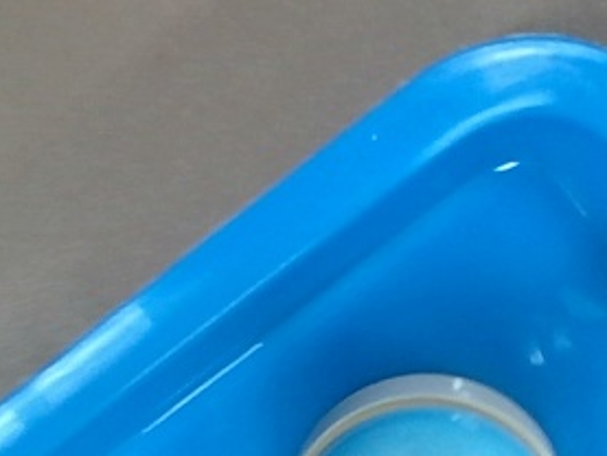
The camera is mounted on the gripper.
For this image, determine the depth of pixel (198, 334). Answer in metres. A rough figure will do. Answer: I'd say 0.17 m.
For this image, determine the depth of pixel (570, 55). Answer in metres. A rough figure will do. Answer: I'd say 0.15 m.
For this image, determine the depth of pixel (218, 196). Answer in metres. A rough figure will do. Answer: I'd say 0.20 m.
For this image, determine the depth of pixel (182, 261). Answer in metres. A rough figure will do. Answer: I'd say 0.16 m.
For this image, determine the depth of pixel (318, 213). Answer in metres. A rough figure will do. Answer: I'd say 0.16 m.
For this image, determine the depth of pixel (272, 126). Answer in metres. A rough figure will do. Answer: I'd say 0.19 m.
